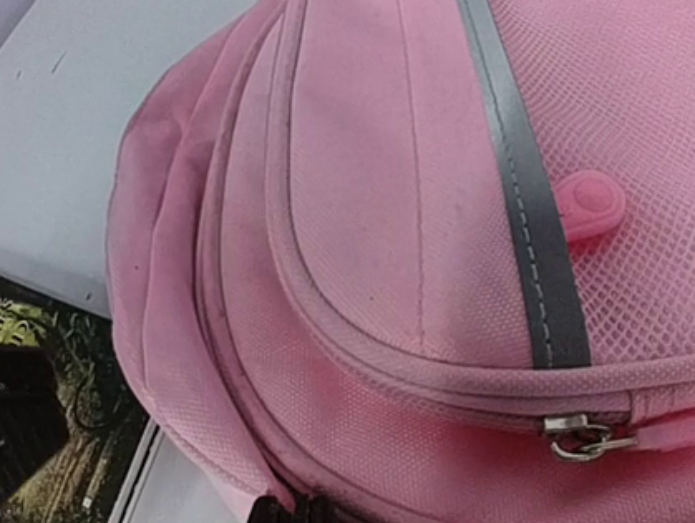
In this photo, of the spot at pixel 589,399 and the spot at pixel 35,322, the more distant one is the spot at pixel 35,322.
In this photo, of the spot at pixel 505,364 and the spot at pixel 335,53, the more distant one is the spot at pixel 335,53.
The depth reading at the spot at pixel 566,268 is 9.8 cm.
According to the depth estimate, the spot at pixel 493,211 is 10.9 cm from the camera.
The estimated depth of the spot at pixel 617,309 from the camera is 9.3 cm.
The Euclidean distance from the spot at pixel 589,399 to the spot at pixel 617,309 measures 1.8 cm.
